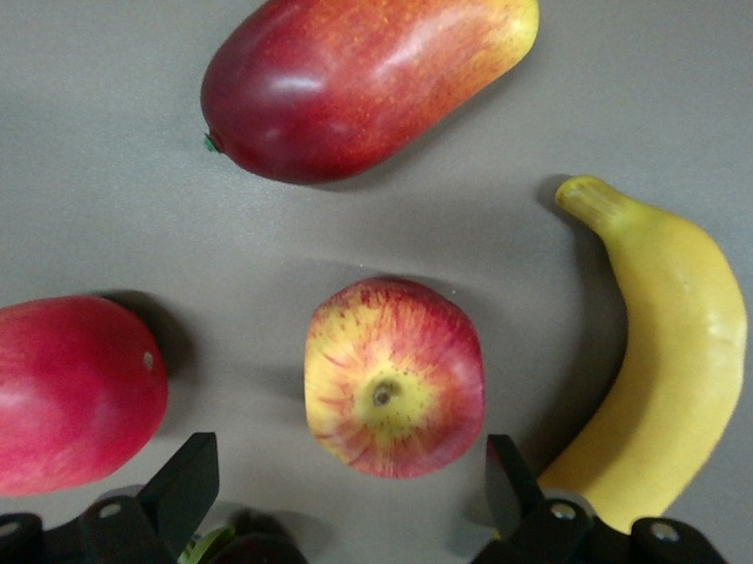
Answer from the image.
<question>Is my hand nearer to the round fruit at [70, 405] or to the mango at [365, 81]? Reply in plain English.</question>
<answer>Looks like the round fruit.</answer>
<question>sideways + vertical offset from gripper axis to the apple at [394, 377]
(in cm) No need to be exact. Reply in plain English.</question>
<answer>2 cm right and 3 cm up to line up with the apple at [394, 377].</answer>
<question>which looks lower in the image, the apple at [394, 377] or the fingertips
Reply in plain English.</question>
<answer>The fingertips are lower in the image.</answer>
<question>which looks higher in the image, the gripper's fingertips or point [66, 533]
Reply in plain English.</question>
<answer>The gripper's fingertips are higher in the image.</answer>
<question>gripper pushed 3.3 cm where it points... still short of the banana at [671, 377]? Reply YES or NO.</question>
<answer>NO</answer>
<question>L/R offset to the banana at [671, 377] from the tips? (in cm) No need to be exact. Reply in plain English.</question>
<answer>Close to 12 cm right.</answer>
